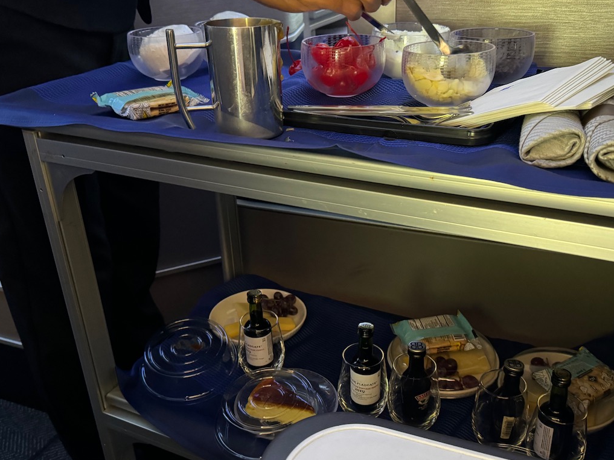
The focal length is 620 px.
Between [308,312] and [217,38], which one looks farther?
[308,312]

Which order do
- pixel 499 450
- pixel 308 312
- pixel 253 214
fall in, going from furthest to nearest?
pixel 253 214 → pixel 308 312 → pixel 499 450

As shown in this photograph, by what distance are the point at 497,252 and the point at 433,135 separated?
603 mm

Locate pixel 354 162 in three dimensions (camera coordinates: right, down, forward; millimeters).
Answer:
(45, -63, 580)

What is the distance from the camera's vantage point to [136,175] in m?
0.73

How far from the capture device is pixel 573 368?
3.03 ft

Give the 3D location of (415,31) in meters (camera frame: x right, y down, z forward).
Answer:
(0.17, -0.31, 0.97)

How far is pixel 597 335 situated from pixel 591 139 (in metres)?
0.74

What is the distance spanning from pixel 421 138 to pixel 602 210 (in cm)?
19

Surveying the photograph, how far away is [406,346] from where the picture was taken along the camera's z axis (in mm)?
1010

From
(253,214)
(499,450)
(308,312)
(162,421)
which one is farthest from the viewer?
(253,214)

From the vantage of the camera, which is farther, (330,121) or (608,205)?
(330,121)

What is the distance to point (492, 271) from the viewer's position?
1165 millimetres

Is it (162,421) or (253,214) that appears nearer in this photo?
(162,421)

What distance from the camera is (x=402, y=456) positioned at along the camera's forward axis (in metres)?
0.40

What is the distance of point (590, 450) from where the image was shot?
0.80m

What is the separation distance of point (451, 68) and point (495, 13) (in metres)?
0.41

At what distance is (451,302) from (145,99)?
2.49 feet

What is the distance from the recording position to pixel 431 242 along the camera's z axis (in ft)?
3.97

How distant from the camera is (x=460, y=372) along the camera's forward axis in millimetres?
952

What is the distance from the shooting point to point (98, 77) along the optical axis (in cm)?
92

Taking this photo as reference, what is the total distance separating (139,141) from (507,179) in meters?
0.41

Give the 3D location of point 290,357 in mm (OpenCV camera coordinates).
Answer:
(-27, 217, 1043)
